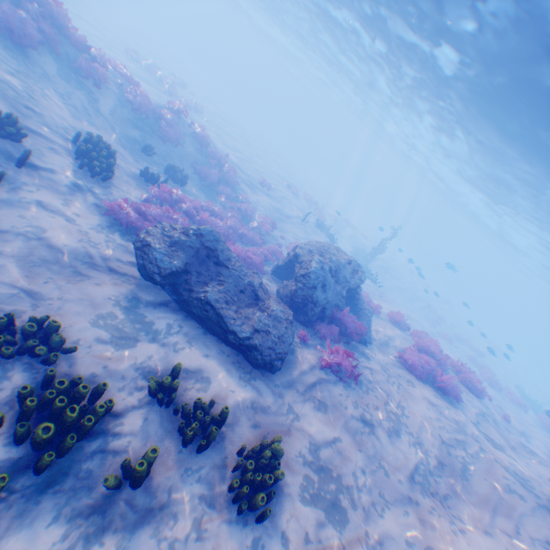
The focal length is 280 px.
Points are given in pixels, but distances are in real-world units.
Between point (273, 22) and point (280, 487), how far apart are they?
5201 cm

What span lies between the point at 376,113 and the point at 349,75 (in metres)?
7.79

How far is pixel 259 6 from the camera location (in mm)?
37000

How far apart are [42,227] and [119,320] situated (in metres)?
3.09

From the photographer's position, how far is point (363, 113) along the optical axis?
44344 millimetres

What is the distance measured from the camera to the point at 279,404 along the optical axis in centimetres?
650

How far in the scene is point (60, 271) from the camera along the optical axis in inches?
243

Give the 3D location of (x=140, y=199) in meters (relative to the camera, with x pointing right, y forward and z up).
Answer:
(-5.09, 10.41, 2.85)

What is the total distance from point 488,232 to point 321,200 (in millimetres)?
33248

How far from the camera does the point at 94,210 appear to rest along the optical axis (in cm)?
833

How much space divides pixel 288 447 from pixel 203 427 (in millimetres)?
1919

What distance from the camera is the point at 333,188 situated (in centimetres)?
6494

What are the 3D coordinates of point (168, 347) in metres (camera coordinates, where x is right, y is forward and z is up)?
(-2.42, 6.22, -1.64)

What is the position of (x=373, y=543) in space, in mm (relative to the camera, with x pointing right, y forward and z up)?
(1781, 4977, -4860)

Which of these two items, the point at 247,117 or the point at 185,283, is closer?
the point at 185,283

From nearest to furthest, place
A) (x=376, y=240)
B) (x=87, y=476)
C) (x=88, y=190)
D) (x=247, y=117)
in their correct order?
(x=87, y=476)
(x=88, y=190)
(x=376, y=240)
(x=247, y=117)

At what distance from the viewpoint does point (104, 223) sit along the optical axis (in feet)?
27.1

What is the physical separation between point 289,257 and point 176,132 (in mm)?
10108

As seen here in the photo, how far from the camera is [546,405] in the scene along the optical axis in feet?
121

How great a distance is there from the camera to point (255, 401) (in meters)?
6.22

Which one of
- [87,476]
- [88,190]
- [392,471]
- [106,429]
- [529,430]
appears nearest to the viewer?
[87,476]

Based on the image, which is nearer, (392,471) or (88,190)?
(392,471)

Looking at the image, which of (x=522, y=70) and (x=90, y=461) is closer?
(x=90, y=461)
